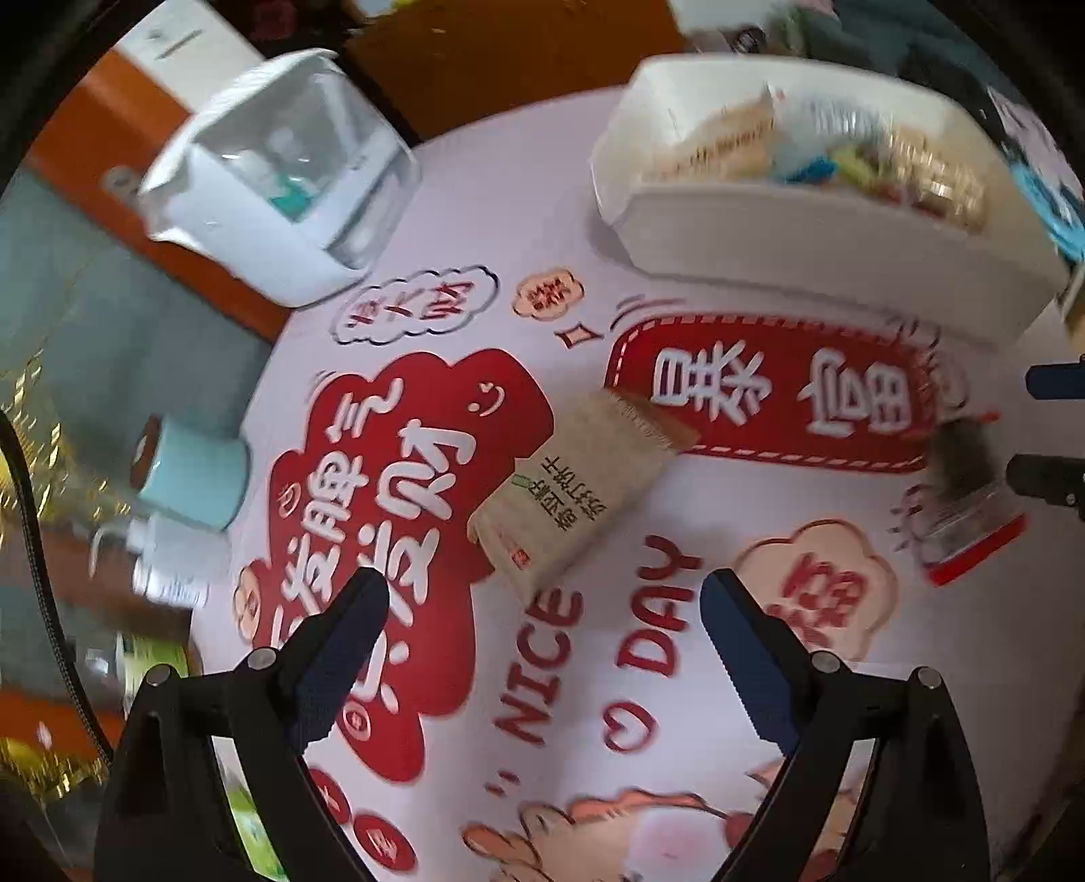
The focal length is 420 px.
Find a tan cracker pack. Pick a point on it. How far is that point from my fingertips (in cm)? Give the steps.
Where the fingertips would meet: pixel (538, 569), depth ≈ 13.1 cm
Tan cracker pack: pixel (577, 489), depth ≈ 22.1 cm
Forward = object depth − fingertip depth = 22.1 − 13.1 = 9.0 cm
Right of the fingertips ≈ 2.0 cm
Down from the fingertips ≈ -1.9 cm
Straight-line distance = √(forward² + right² + down²) = √(9.0² + 2.0² + (-1.9)²) = 9.4 cm
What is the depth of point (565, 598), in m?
0.22
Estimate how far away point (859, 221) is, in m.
0.14
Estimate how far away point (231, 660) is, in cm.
32.2
